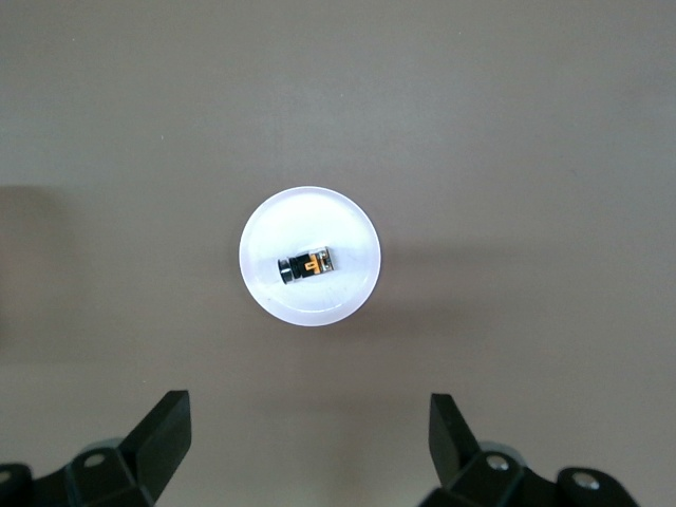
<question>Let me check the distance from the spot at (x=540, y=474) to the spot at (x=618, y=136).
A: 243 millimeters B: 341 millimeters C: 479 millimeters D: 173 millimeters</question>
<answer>C</answer>
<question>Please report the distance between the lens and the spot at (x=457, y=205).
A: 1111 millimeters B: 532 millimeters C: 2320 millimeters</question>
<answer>B</answer>
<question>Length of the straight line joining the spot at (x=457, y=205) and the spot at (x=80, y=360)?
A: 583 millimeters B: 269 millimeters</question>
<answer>A</answer>
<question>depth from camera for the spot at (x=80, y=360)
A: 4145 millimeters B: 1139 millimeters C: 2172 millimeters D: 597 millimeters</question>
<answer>D</answer>
